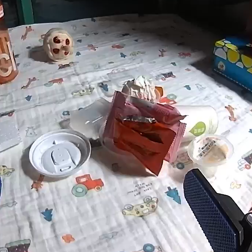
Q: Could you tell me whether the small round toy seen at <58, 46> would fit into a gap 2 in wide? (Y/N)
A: N
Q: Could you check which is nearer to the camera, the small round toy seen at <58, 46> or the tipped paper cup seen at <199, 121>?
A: tipped paper cup
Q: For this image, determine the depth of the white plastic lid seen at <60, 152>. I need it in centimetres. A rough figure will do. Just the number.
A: 35
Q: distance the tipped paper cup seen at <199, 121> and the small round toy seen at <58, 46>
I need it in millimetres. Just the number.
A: 397
